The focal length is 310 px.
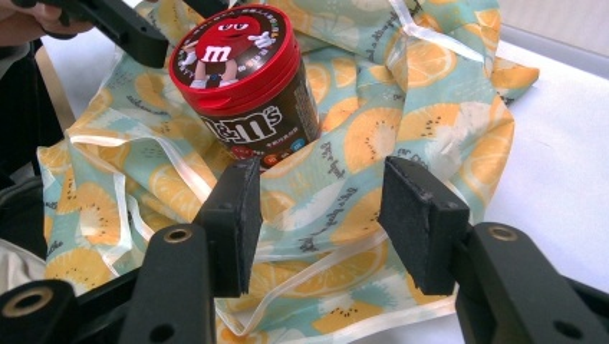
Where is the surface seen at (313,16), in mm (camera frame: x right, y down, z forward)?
(7, -110, 221)

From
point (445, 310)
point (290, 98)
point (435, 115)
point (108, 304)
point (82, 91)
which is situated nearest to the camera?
point (108, 304)

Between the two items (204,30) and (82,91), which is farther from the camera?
(82,91)

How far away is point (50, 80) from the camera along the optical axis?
0.346 m

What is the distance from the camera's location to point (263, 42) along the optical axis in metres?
0.143

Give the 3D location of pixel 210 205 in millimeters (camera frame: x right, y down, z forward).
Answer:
(-22, 8, 73)

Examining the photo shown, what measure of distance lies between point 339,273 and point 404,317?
3.2 cm

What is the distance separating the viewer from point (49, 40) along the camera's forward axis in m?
0.403

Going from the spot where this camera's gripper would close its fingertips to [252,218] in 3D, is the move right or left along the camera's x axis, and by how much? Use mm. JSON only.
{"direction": "left", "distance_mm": 23}

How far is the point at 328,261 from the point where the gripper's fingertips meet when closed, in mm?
42

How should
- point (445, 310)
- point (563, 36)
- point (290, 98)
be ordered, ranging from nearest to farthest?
point (445, 310) → point (290, 98) → point (563, 36)

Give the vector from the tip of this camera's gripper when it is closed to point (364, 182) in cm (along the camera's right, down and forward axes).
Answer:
(1.7, -0.2, 2.4)

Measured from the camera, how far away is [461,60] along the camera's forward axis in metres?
0.147

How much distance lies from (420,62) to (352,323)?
12.7 cm

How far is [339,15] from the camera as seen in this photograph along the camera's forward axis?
0.210 meters

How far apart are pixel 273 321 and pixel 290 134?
0.094m

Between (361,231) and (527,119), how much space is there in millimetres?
118

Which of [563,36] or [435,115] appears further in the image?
[563,36]

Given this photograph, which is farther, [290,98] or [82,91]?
[82,91]

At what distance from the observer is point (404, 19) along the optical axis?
0.600 ft

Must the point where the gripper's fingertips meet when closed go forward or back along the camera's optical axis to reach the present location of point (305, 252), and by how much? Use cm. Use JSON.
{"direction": "forward", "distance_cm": 2.3}

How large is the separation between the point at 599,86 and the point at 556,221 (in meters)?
0.089

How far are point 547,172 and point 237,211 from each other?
15.6cm

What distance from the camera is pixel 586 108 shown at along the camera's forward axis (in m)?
0.164

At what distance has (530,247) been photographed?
65 millimetres

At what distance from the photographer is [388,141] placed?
166mm

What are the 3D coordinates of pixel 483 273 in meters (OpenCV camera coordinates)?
(0.036, 0.021, 0.063)
